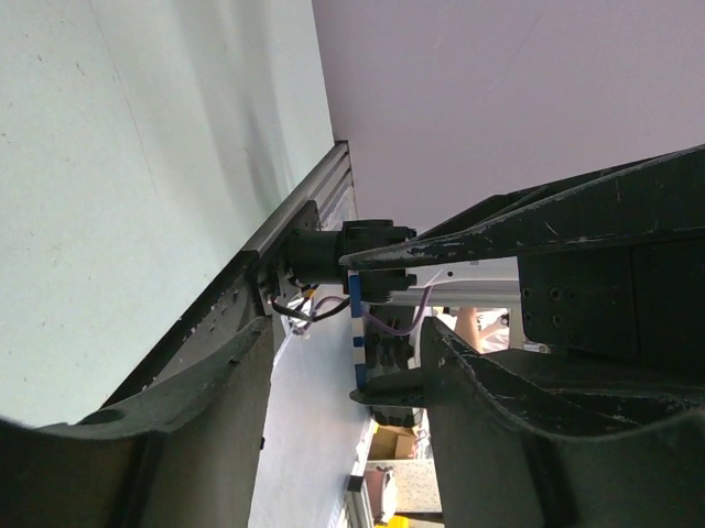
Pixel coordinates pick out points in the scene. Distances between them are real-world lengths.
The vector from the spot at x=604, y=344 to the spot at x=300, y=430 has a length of 51 cm.
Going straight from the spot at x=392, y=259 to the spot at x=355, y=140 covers 68 cm.
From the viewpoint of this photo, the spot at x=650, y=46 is 63 cm away.
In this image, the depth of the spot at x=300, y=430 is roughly 61 cm.
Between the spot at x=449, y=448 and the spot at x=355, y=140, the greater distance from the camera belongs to the spot at x=355, y=140.
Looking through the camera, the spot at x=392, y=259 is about 15 cm away.
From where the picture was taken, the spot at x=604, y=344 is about 16 cm away.
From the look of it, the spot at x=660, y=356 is 14 cm from the camera.
